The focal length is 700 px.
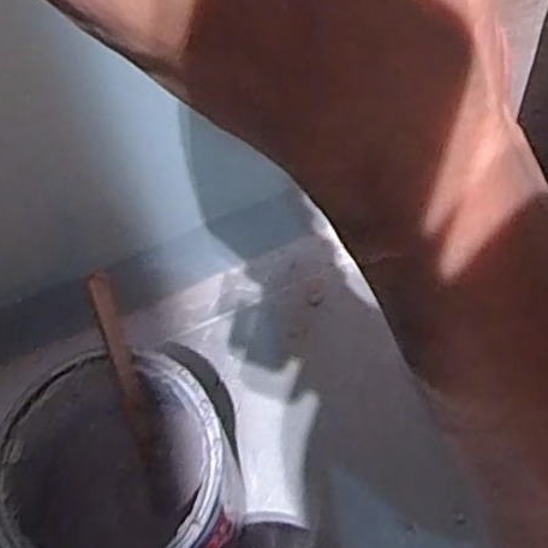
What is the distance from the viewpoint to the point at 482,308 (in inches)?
5.06

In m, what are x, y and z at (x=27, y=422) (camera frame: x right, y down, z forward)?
(-0.172, 0.102, 0.514)

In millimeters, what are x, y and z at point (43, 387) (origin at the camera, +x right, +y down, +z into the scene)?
(-169, 81, 535)

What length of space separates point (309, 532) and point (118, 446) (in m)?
0.192

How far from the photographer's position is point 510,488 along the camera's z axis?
159 mm

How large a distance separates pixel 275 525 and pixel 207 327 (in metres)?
0.207

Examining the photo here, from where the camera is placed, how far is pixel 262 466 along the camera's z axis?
67.7 centimetres

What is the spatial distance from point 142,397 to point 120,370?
3.3 cm

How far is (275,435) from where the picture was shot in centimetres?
69.9

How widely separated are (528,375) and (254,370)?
0.598m

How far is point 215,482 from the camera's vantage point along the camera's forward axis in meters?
0.495

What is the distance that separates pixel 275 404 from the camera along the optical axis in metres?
0.714

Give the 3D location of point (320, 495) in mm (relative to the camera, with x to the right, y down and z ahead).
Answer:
(45, 206, 684)

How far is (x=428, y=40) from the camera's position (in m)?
0.107

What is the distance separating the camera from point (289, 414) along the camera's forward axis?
0.712 meters

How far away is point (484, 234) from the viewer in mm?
126
